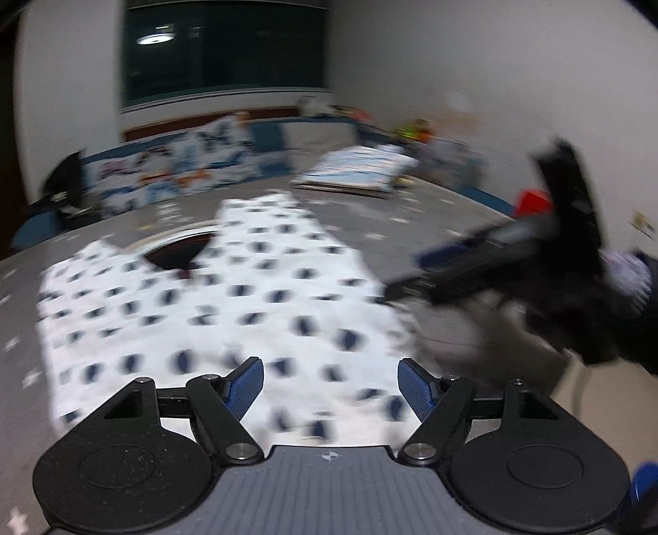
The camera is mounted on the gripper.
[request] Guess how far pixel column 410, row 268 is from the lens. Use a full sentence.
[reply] The depth of pixel column 410, row 268 is 0.377 metres.
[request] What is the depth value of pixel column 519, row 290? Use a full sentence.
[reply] Relative to the camera, pixel column 519, row 290 sits at a depth of 0.190 metres.
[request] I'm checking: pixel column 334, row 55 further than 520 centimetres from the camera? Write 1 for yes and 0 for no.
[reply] 0
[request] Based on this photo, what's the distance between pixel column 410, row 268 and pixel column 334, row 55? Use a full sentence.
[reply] The distance of pixel column 410, row 268 from pixel column 334, row 55 is about 3.175 metres.
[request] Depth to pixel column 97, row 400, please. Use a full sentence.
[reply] Pixel column 97, row 400 appears at a camera distance of 0.180 metres.
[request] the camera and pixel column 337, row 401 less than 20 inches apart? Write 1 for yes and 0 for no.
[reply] 1
